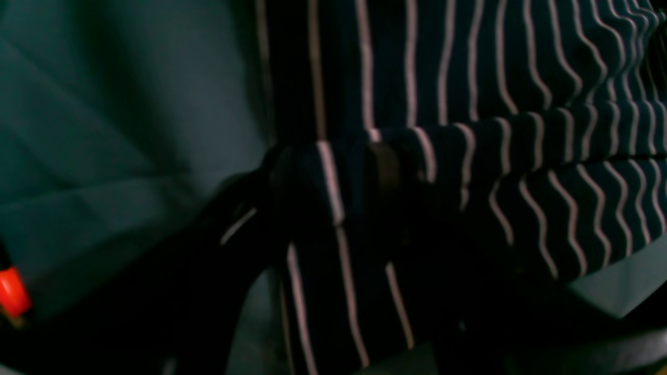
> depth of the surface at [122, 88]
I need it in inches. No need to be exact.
5 inches.
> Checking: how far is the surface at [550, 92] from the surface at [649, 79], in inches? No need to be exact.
5 inches.
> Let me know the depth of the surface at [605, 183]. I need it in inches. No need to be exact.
8 inches.
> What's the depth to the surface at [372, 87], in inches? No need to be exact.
6 inches.
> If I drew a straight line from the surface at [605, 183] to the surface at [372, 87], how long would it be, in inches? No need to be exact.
8 inches.
